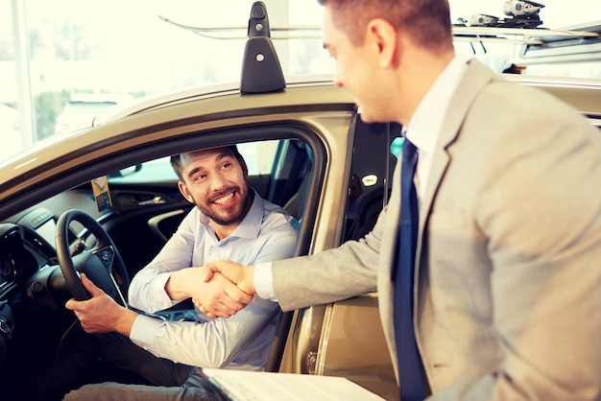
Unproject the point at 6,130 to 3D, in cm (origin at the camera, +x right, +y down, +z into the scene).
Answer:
(-306, -72, 641)

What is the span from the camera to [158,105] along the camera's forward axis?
1627 mm

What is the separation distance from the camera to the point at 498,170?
830mm

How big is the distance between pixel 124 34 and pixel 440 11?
5.74m

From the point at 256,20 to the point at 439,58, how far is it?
709 millimetres

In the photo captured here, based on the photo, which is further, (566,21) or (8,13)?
(8,13)

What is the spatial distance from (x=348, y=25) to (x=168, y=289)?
100 centimetres

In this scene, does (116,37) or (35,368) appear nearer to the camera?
(35,368)

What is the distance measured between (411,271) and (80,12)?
6052 millimetres

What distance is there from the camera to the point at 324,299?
53.7 inches

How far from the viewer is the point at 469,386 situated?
3.06 feet

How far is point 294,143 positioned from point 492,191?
1.87 metres

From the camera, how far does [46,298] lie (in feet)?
6.35

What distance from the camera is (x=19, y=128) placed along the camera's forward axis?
643 cm

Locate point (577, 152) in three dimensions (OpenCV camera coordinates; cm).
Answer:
(36, -6, 81)

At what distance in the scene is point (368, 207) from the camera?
1.43 meters

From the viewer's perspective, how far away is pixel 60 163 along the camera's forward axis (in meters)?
1.42

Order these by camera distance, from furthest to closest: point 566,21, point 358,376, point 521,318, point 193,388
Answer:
point 566,21 → point 193,388 → point 358,376 → point 521,318

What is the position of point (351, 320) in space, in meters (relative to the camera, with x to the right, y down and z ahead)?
(0.11, 0.26, 1.35)

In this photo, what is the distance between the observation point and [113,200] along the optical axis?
10.1 feet

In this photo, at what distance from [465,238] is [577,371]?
0.23 meters

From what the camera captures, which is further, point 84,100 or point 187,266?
point 84,100

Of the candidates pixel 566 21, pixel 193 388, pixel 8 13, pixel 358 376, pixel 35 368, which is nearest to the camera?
pixel 358 376
